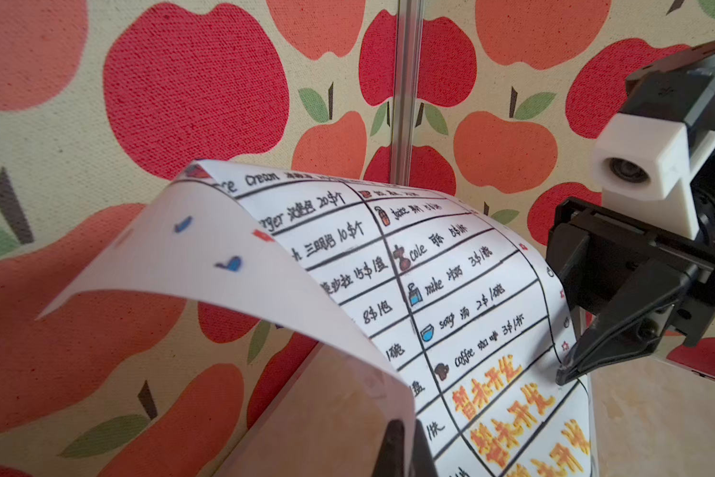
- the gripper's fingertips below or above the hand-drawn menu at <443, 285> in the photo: below
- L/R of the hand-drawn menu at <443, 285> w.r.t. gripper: right
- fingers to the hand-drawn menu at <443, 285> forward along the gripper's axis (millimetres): 69
